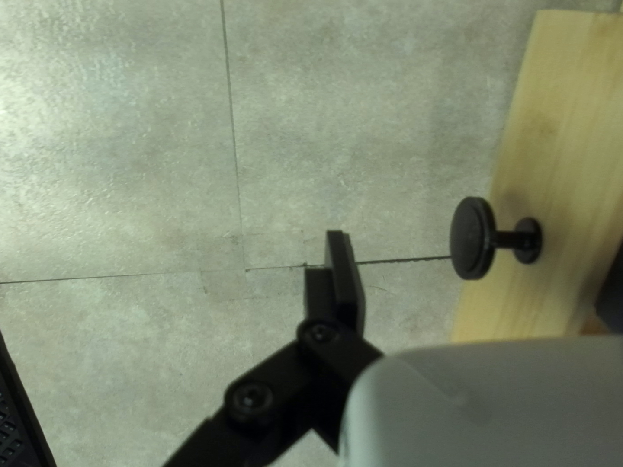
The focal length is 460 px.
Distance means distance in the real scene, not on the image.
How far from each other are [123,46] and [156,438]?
11.78 inches

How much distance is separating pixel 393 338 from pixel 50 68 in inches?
11.11

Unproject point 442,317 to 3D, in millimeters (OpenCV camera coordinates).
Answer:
(96, 62, 346)

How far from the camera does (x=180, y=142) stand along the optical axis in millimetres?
263

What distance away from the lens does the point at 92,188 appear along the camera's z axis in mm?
269

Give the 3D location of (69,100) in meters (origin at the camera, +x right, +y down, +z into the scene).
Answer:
(-0.131, -0.072, 0.245)

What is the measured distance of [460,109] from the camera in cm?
27.4

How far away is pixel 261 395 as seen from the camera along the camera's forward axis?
0.309 ft

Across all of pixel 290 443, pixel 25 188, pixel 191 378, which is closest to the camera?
pixel 290 443

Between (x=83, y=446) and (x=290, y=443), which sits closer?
(x=290, y=443)

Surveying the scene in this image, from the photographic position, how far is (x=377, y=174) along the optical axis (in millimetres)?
287

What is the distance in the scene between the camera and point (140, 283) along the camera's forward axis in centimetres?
30.3

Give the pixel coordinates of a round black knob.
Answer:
[471, 238]

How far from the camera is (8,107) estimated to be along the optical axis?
243 mm

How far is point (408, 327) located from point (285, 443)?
0.260 meters

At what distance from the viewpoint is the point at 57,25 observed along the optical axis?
0.747 ft

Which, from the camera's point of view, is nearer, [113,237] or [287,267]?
[113,237]

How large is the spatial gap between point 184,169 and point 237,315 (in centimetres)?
11.2
